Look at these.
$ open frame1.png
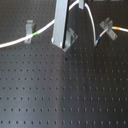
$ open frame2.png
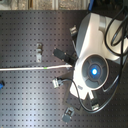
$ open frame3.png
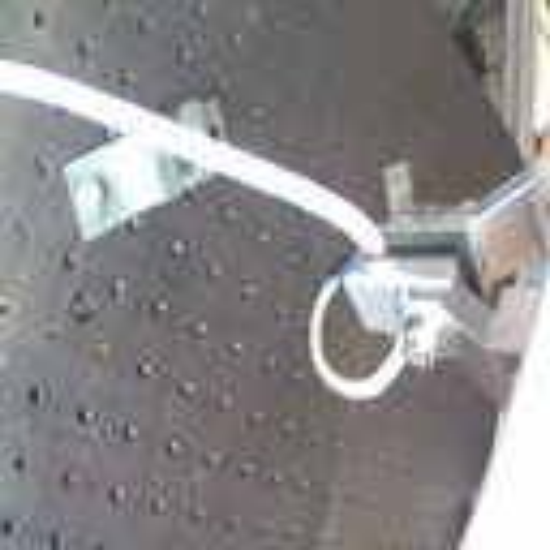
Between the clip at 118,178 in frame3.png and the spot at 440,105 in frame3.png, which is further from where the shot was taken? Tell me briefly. The spot at 440,105 in frame3.png is deeper.
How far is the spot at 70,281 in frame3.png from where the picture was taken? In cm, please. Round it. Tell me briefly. About 19 centimeters from the camera.
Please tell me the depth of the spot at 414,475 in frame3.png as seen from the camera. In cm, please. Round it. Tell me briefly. The depth is 36 centimeters.
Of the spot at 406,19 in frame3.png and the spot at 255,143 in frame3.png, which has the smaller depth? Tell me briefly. The spot at 255,143 in frame3.png, it seems.
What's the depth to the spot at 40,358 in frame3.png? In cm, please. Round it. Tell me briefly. Maybe 18 centimeters.
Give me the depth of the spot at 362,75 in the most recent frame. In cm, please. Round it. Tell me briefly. The spot at 362,75 in the most recent frame sits about 31 centimeters away.
